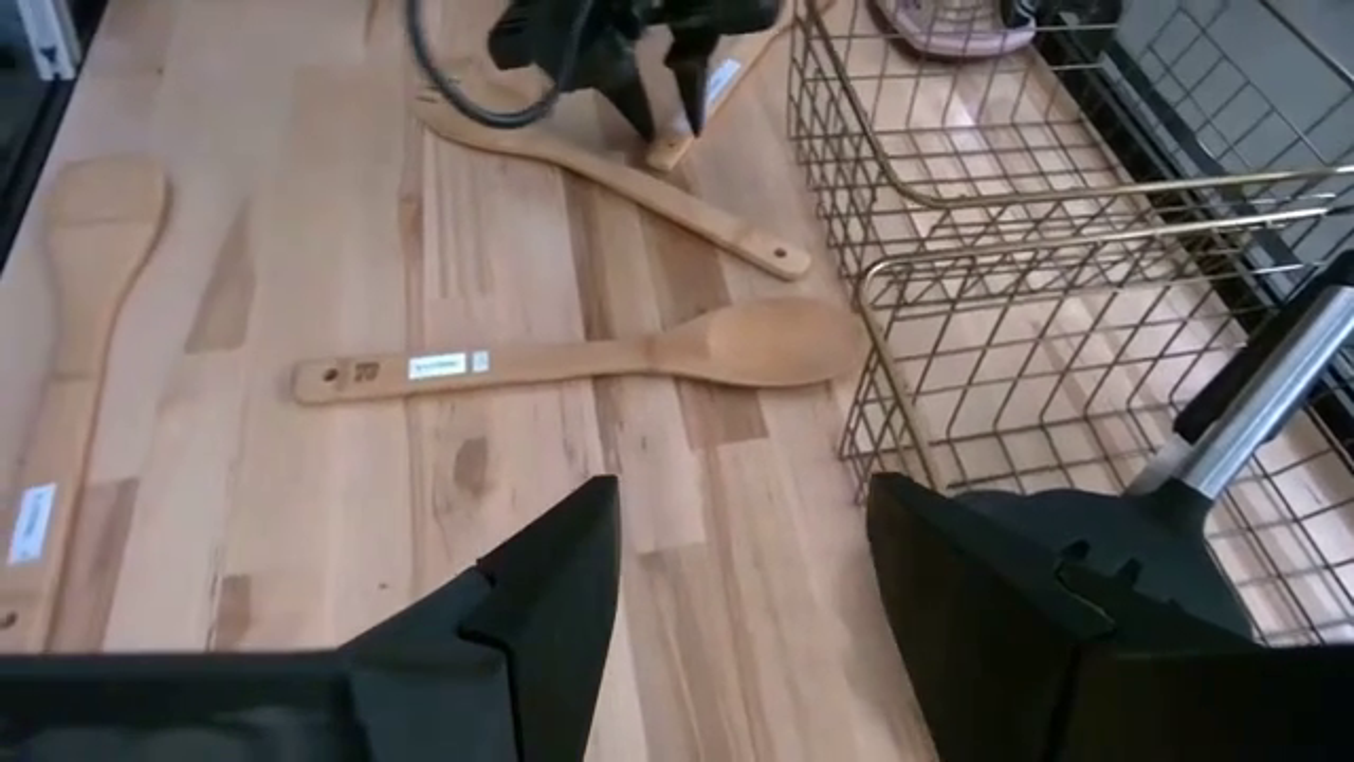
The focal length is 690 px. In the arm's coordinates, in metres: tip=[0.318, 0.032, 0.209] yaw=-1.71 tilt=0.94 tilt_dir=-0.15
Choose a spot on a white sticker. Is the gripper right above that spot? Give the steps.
White sticker: at (39, 496)
Going straight down, the gripper lands at: (705, 704)
Error right in the image ~ -0.308 m
Error up in the image ~ 0.082 m
Image right, in the arm's axes = (cos(yaw), sin(yaw)) = (cos(-1.71), sin(-1.71)) = (-0.139, -0.990)
Image up, in the arm's axes = (-sin(yaw), cos(yaw)) = (0.990, -0.139)
Move = error right * image right + error up * image up = -0.308 * (-0.139, -0.990) + 0.082 * (0.990, -0.139) = (0.124, 0.294) m
Target = tip + move = (0.318, 0.032) + (0.124, 0.294) = (0.442, 0.326) m
Length of the move = sqrt(0.124**2 + 0.294**2) = 0.319 m
Lined up (within 0.02 m)? 0.319 >= 0.02, so no
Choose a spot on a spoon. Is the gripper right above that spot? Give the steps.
Spoon: at (773, 341)
Going straight down, the gripper lands at: (705, 704)
Error right in the image ~ 0.041 m
Error up in the image ~ 0.192 m
Image right, in the arm's axes = (cos(yaw), sin(yaw)) = (cos(-1.71), sin(-1.71)) = (-0.139, -0.990)
Image up, in the arm's axes = (-sin(yaw), cos(yaw)) = (0.990, -0.139)
Move = error right * image right + error up * image up = 0.041 * (-0.139, -0.990) + 0.192 * (0.990, -0.139) = (0.184, -0.067) m
Target = tip + move = (0.318, 0.032) + (0.184, -0.067) = (0.502, -0.035) m
Length of the move = sqrt(0.184**2 + (-0.067)**2) = 0.196 m
Lined up (within 0.02 m)? 0.196 >= 0.02, so no
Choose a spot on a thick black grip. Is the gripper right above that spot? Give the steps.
Thick black grip: at (1242, 367)
Going straight down, the gripper lands at: (705, 704)
Error right in the image ~ 0.249 m
Error up in the image ~ 0.136 m
Image right, in the arm's axes = (cos(yaw), sin(yaw)) = (cos(-1.71), sin(-1.71)) = (-0.139, -0.990)
Image up, in the arm's axes = (-sin(yaw), cos(yaw)) = (0.990, -0.139)
Move = error right * image right + error up * image up = 0.249 * (-0.139, -0.990) + 0.136 * (0.990, -0.139) = (0.100, -0.265) m
Target = tip + move = (0.318, 0.032) + (0.100, -0.265) = (0.418, -0.233) m
Length of the move = sqrt(0.100**2 + (-0.265)**2) = 0.283 m
Lined up (within 0.02 m)? 0.283 >= 0.02, so no
